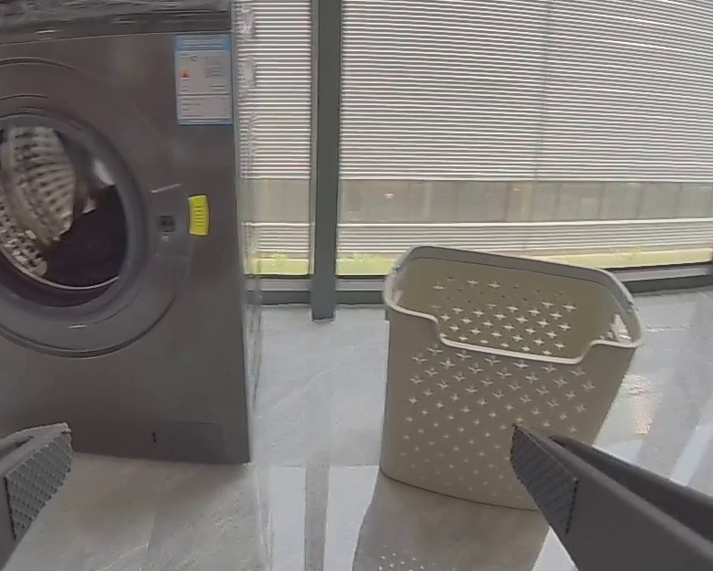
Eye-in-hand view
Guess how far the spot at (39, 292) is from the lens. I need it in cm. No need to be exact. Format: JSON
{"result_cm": 64}
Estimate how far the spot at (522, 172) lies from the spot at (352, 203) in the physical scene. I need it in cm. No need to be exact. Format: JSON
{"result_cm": 48}
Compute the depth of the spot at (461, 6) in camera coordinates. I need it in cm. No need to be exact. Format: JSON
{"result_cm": 103}
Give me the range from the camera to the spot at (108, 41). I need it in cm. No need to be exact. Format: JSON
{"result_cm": 46}
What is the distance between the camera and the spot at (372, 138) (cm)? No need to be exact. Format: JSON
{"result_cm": 117}
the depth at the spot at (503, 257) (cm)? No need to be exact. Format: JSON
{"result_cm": 85}
